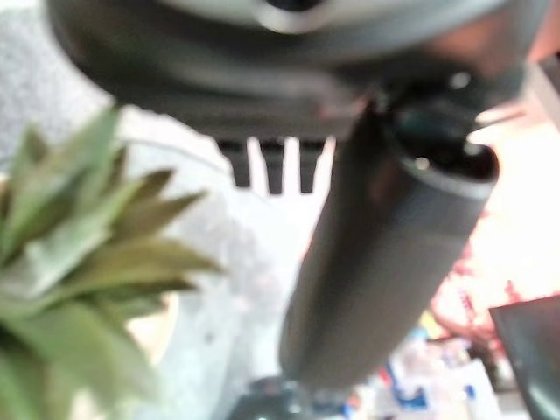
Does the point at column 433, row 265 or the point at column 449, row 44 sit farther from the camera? point at column 433, row 265
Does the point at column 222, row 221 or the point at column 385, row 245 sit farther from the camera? point at column 222, row 221
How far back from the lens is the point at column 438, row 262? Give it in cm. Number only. 6.3
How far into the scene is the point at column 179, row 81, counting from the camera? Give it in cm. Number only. 4.6
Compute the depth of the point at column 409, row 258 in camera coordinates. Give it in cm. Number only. 6.4
